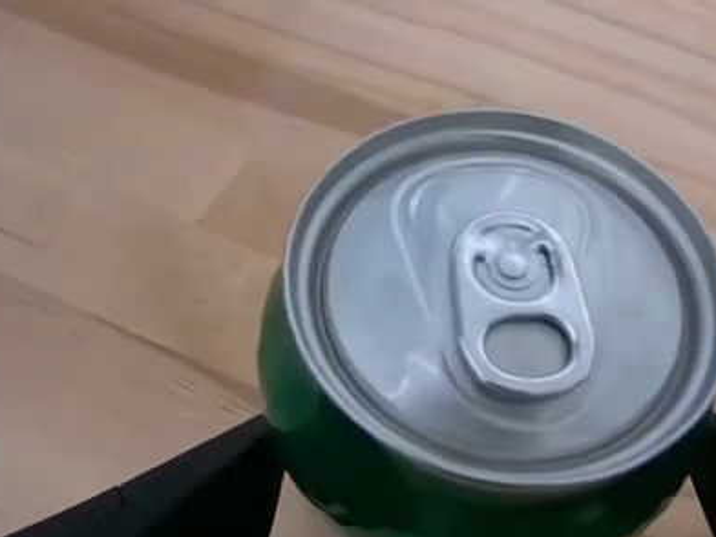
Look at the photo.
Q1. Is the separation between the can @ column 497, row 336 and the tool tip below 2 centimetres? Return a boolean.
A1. False

